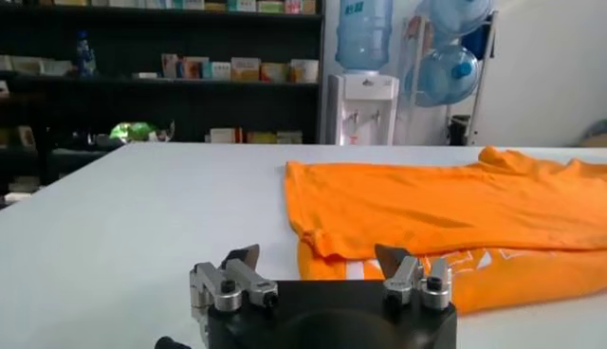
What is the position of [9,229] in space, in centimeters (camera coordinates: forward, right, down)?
(30.6, -28.9, 4.9)

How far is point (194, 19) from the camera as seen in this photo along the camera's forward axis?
156.4cm

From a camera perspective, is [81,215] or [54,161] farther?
[54,161]

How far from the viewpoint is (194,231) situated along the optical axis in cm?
31.1

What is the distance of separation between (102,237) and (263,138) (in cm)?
151.9

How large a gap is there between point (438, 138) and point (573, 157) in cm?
144.0

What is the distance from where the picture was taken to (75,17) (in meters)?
1.584

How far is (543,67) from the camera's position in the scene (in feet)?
6.050

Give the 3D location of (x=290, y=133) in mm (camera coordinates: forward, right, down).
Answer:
(1795, -75, -264)

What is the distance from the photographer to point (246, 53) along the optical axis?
1.718 metres

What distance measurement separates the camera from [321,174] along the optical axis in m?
0.468

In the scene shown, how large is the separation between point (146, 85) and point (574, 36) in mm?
2452

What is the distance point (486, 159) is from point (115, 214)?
55.6 cm

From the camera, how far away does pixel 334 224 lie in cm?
33.0

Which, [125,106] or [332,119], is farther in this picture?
[125,106]

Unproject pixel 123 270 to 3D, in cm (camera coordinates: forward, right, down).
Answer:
(25.1, -14.5, 7.4)

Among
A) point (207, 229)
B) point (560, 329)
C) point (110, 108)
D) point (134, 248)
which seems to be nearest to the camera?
point (560, 329)

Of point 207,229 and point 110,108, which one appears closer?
point 207,229

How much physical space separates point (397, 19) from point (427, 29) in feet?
0.916

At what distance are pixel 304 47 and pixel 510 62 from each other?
121.4 centimetres

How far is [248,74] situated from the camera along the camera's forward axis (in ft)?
5.436

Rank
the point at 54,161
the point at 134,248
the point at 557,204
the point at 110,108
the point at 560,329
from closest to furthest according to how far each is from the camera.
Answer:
the point at 560,329 → the point at 134,248 → the point at 557,204 → the point at 54,161 → the point at 110,108

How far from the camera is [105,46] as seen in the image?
1665mm
